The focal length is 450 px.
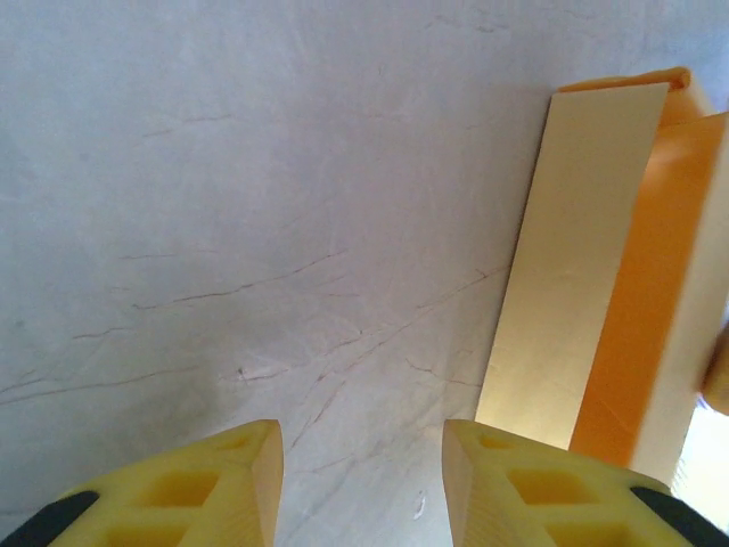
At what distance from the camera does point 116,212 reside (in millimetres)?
76

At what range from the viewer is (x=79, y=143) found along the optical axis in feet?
0.229

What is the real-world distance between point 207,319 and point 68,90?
4.7 centimetres

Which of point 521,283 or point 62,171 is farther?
point 521,283

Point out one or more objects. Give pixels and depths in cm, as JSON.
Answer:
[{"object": "box", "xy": [580, 262], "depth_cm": 14.7}]

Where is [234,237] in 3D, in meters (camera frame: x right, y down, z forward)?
(-0.026, -0.008, 0.092)

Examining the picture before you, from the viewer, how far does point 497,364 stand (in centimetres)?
17.3

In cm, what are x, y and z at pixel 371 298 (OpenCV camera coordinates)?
(0.4, 0.6, 12.5)

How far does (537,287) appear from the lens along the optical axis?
0.160m

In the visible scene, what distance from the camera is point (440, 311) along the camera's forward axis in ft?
0.489

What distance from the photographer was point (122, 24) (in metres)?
0.070

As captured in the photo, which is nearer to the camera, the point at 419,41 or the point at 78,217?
the point at 78,217

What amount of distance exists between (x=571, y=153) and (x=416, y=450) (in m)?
0.117

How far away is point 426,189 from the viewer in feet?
0.426

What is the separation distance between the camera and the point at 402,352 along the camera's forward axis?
14.0cm

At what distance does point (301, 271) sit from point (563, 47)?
0.439 ft

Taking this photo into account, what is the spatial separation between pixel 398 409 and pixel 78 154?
0.114 metres

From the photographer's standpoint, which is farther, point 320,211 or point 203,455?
point 320,211
